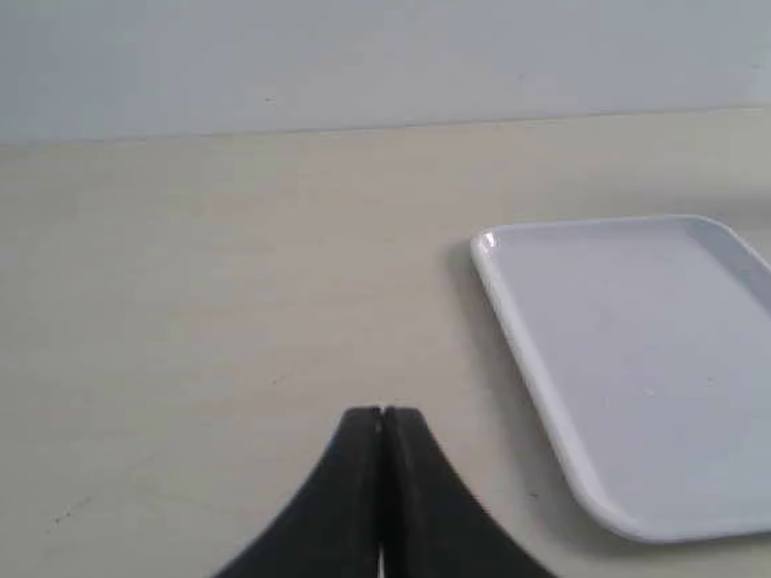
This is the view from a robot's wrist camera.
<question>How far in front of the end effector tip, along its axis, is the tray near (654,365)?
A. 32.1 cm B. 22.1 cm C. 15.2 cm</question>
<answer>B</answer>
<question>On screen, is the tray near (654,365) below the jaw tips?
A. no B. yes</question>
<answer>A</answer>
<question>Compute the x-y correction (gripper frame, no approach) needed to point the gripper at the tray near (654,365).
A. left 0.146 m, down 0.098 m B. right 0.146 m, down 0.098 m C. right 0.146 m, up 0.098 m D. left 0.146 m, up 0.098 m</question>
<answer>B</answer>
